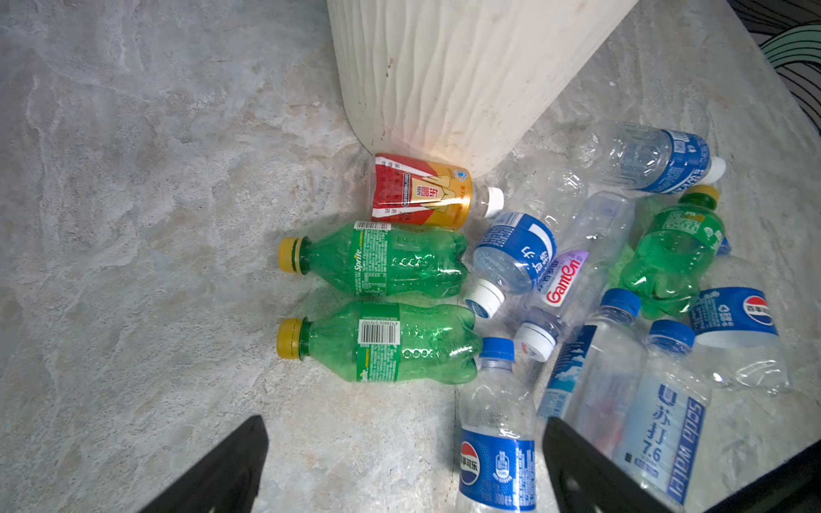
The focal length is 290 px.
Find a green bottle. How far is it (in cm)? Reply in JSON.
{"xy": [374, 340], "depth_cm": 21.3}
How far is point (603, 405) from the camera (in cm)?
23.2
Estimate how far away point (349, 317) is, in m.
0.221
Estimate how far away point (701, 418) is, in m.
0.239
